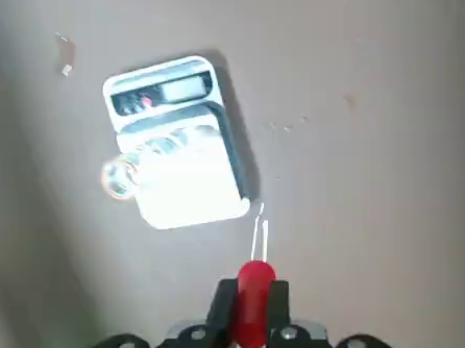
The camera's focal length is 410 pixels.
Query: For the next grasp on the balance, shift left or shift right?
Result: left
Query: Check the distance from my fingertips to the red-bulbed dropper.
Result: 0.7 inches
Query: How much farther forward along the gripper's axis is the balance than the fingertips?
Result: 13.9 inches
